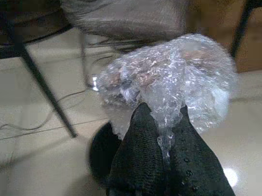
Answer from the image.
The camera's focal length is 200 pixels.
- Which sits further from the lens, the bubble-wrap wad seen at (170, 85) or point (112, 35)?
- point (112, 35)
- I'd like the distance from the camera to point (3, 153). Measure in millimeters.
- 875 millimeters
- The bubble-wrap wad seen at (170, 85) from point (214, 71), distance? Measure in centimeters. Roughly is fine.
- 4 centimeters
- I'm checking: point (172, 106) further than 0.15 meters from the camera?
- no
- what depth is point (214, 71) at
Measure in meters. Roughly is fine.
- 0.12 meters
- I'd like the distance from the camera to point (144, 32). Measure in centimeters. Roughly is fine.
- 70 centimeters
